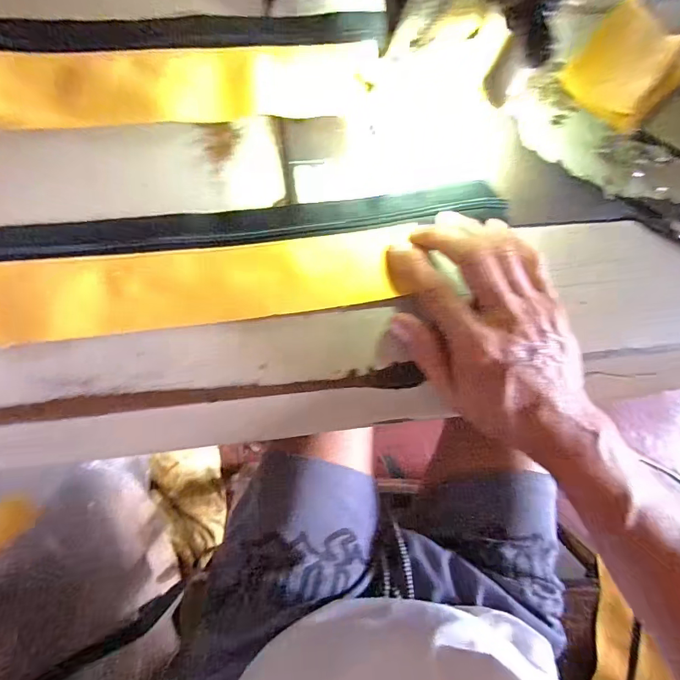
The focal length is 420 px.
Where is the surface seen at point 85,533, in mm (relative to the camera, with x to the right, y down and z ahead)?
(-341, 260, 569)

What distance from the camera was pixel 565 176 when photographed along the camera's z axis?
0.998ft

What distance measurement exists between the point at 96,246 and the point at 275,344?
4.77 inches

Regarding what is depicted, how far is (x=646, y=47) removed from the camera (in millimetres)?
304

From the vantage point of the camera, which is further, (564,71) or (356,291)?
(564,71)

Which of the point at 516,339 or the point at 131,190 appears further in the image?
the point at 131,190

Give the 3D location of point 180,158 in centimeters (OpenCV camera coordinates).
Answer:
(-9.9, -11.3, 26.7)

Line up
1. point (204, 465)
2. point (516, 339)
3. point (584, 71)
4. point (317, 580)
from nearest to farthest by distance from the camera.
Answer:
point (516, 339)
point (584, 71)
point (317, 580)
point (204, 465)

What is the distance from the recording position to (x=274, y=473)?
16.50 inches

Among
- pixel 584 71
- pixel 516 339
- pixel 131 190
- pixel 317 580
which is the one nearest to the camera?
pixel 516 339

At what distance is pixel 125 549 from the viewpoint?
606 mm

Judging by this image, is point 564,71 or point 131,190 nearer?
point 131,190

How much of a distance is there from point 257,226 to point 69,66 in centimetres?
14.7

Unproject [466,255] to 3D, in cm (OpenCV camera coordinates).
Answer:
(7.2, -4.8, 24.0)

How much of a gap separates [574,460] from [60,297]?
0.316 m

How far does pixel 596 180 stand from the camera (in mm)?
302

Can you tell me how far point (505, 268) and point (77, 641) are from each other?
0.695 m

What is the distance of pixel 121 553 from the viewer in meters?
0.600

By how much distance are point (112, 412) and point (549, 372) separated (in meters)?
0.260

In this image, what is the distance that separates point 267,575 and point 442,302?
301mm

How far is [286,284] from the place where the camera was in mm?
264

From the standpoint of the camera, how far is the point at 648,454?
1.104 metres

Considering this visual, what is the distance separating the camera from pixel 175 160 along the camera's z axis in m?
0.266
